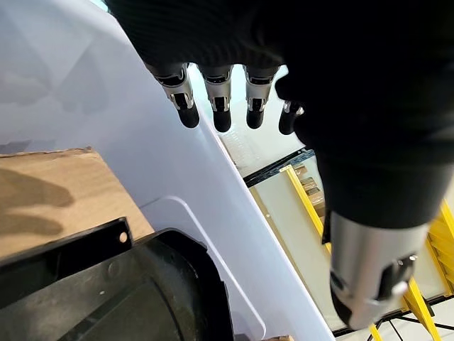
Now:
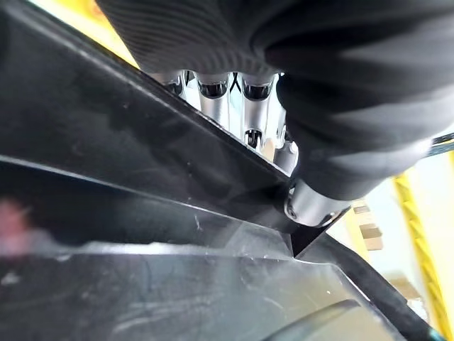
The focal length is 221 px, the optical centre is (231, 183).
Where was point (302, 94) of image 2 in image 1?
on the gripper
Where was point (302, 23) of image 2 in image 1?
on the gripper
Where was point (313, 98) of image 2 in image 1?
on the gripper
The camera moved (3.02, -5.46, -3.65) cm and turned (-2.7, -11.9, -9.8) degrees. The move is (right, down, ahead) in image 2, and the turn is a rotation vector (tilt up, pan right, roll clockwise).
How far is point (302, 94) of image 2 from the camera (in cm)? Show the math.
In image 1: it moves with the camera, so can't triangulate
Depth: about 5.9 cm
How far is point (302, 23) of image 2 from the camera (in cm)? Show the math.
In image 1: it moves with the camera, so can't triangulate
Depth: about 4.7 cm
